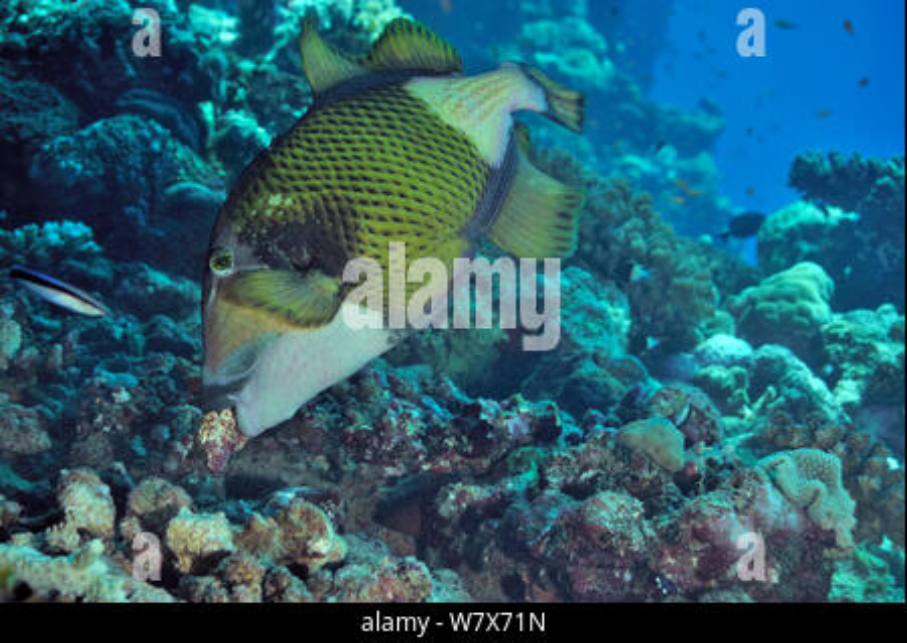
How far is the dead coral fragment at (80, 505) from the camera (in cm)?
166.7
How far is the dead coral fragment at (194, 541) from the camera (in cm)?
156.3
